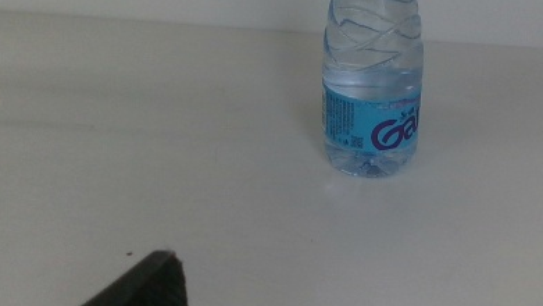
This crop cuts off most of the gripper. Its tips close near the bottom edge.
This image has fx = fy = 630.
Give the straight-line distance between the bottle and the tool tip.
(A) 23.5 in
(B) 51.5 in
(C) 10.7 in
(D) 4.9 in
C
